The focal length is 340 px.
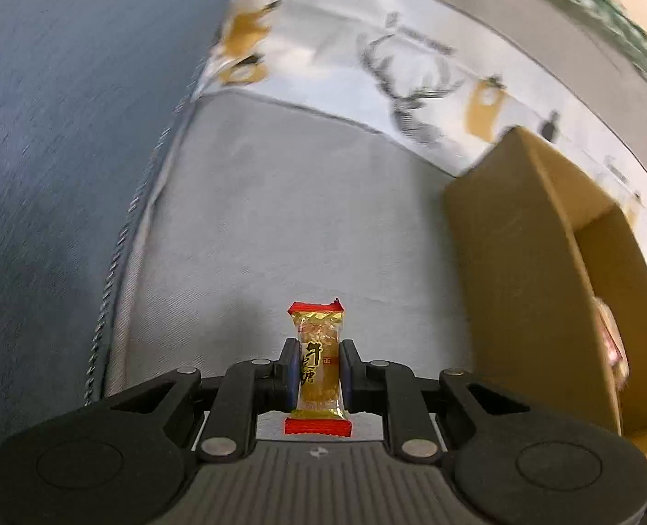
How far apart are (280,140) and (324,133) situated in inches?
2.04

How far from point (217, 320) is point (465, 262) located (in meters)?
0.242

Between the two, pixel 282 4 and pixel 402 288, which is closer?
pixel 402 288

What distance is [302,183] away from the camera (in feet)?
0.986

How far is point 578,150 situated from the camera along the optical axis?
0.552 m

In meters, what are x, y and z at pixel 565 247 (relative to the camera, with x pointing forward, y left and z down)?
(0.214, -0.185, -0.012)

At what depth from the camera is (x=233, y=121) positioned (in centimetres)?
30.8

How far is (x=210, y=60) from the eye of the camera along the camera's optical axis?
35.9 centimetres

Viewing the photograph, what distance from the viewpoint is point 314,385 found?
0.465ft

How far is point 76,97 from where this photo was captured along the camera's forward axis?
0.099 m

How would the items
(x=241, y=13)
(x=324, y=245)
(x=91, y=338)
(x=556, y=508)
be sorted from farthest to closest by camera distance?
(x=241, y=13)
(x=324, y=245)
(x=91, y=338)
(x=556, y=508)

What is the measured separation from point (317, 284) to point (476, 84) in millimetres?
455

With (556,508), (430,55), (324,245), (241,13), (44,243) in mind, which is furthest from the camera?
(430,55)

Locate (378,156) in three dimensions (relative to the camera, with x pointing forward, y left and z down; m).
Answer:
(0.356, -0.060, -0.115)

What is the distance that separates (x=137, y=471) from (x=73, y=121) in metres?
0.124

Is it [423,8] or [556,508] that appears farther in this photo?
[423,8]

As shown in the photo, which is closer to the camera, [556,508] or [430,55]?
[556,508]

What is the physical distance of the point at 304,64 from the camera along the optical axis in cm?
40.7

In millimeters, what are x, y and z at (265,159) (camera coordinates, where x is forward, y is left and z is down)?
(298, 53, -94)

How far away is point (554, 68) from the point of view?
444 millimetres

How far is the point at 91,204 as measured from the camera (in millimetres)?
125

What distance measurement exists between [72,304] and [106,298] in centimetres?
4.9

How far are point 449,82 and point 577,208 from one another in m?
0.278
